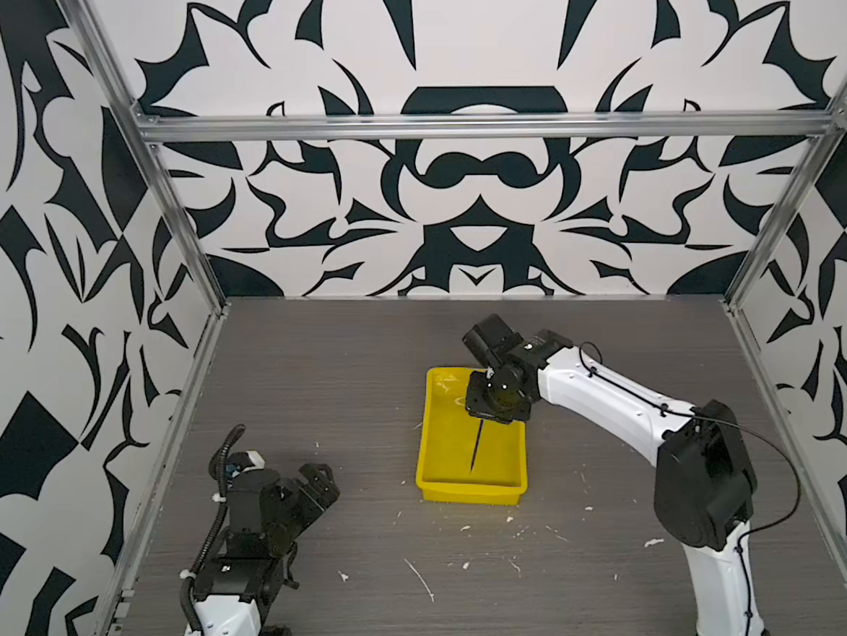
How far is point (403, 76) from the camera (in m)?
0.904
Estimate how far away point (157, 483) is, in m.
1.006
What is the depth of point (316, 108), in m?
0.947
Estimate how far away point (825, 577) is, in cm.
87.0
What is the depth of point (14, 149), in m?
0.712
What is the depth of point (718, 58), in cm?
88.4
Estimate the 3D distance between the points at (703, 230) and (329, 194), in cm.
77.1
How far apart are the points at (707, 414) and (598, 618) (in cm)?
42.5
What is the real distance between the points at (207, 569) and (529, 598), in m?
0.468
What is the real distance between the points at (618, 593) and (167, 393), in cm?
90.3
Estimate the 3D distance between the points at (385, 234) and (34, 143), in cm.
59.5
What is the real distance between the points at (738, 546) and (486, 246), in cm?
77.9
